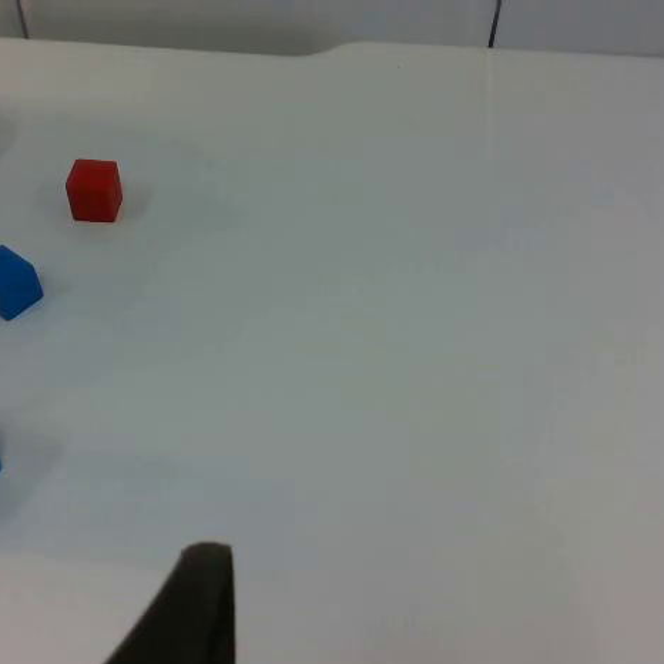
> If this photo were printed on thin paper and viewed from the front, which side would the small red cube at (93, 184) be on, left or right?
left
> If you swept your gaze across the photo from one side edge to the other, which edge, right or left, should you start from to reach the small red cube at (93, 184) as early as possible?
left
